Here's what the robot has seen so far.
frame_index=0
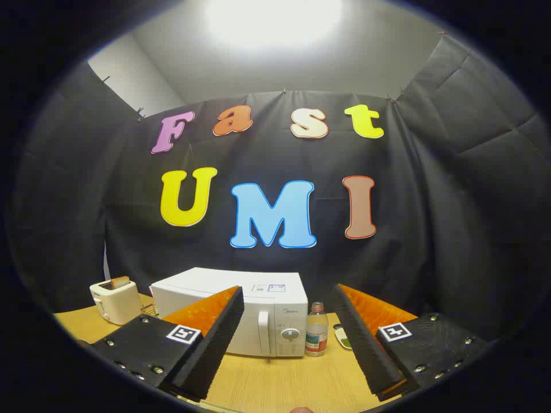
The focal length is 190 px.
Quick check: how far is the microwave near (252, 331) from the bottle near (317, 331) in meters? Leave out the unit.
0.153
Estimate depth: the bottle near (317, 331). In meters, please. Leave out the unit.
0.342
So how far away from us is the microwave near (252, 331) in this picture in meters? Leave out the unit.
0.334
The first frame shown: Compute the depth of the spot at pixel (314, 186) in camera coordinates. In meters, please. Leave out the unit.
0.757
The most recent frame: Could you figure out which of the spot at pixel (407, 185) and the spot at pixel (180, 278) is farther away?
spot at pixel (407, 185)
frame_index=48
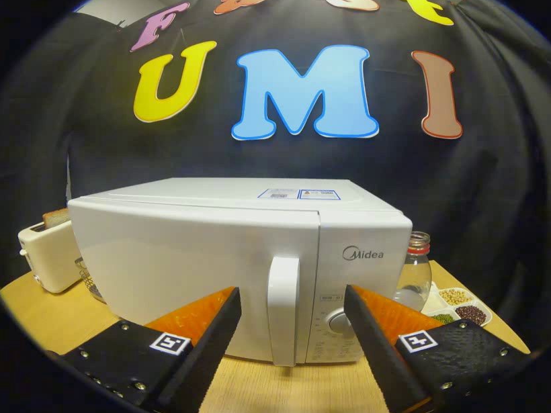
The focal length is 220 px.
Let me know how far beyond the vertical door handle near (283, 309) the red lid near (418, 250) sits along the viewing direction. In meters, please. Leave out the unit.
0.026
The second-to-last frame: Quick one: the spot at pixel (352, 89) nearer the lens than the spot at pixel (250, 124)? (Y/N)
N.
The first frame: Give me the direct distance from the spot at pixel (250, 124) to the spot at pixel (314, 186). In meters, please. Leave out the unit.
0.499
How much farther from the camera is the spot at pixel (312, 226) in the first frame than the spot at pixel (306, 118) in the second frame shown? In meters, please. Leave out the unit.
0.257
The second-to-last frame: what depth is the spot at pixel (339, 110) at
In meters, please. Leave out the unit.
0.844
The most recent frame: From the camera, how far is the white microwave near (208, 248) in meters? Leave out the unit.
0.158
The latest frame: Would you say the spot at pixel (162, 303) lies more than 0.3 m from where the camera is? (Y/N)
N.
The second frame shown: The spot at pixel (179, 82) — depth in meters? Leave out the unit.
0.507
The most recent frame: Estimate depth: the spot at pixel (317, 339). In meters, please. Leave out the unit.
0.177
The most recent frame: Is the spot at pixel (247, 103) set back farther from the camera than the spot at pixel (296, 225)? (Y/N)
Y.
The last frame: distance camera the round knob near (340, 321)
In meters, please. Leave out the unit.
0.160
